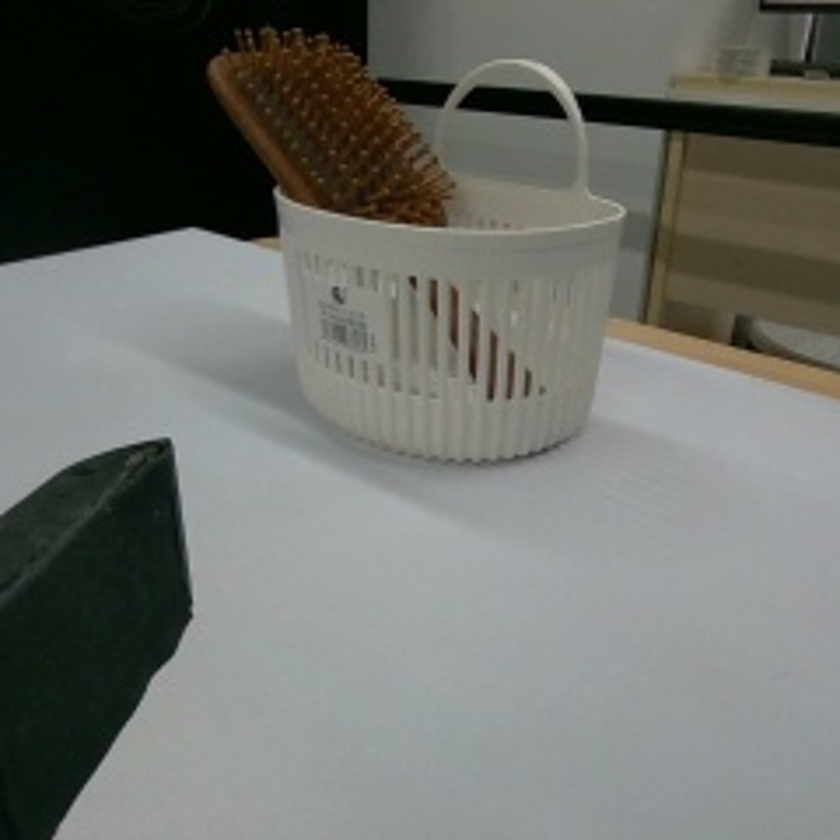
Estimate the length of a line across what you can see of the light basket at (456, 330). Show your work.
Actual size ~ 14.2 cm
Opposite edges: (288, 286), (618, 245)
Apparent size = sqrt((618 - 288)**2 + (286 - 245)**2) = 333 px
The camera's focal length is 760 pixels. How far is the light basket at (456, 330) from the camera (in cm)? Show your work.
Distance from the camera = focal length * actual size / apparent size = 760 * 14.2 / 333 = 32.4 cm
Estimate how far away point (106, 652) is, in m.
0.074
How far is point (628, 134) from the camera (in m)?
1.456
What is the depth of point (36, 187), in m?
1.105
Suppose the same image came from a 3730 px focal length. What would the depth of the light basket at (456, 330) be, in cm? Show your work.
Distance from the camera = focal length * actual size / apparent size = 3730 * 14.2 / 333 = 159.1 cm
